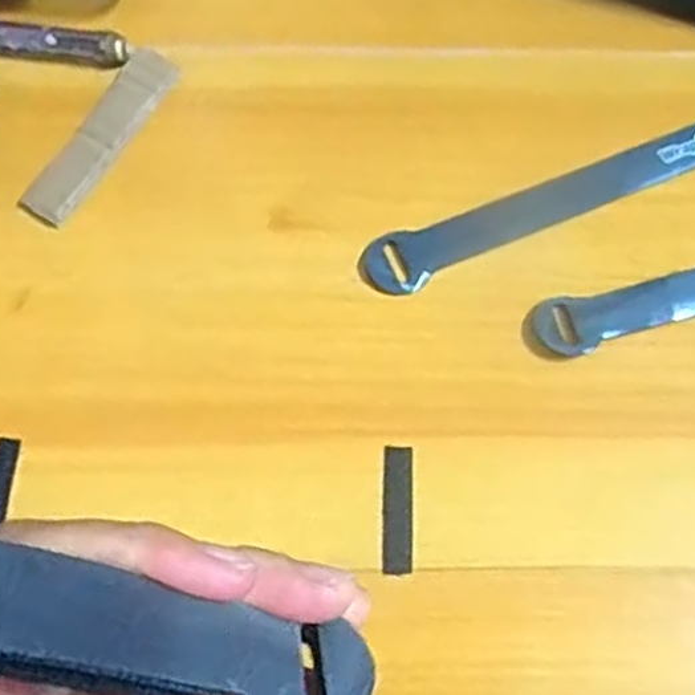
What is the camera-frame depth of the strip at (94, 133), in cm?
37.3
